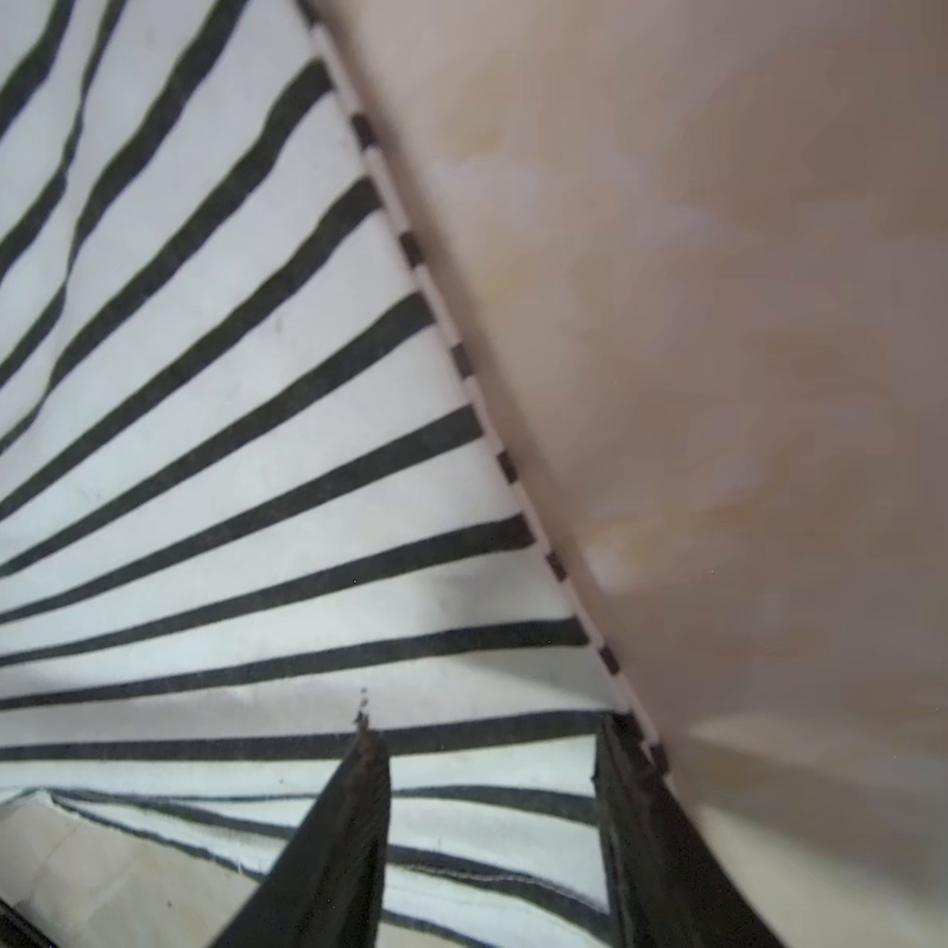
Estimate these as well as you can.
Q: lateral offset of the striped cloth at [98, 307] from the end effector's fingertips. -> About 90 mm left, I think.
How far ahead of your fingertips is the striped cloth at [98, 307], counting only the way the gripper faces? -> Estimated 65 mm.
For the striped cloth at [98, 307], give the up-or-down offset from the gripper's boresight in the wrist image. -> Should be 60 mm up.
